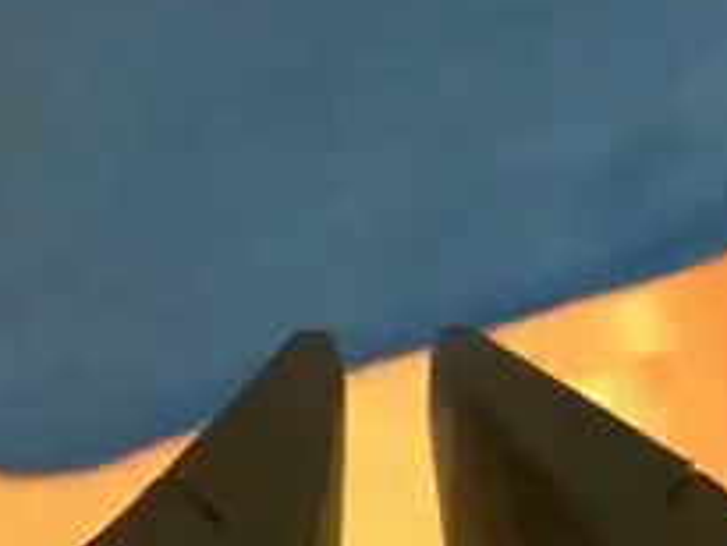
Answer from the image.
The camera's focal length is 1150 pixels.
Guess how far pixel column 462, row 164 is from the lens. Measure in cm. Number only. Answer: 23.1
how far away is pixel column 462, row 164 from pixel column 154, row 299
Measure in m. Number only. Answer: 0.066
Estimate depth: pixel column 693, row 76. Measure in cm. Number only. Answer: 23.8
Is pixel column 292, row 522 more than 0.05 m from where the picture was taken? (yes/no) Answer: Yes
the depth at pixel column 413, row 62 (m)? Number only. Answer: 0.230
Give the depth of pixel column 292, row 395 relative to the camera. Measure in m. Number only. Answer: 0.090
